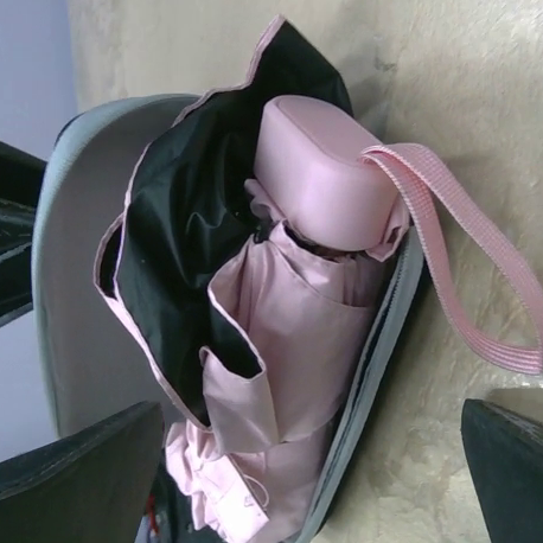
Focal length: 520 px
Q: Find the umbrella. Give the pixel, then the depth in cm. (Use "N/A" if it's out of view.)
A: 296,307, 14.2 cm
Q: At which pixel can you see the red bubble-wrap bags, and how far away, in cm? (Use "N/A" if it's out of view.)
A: N/A
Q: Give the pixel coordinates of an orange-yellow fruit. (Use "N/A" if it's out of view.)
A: N/A
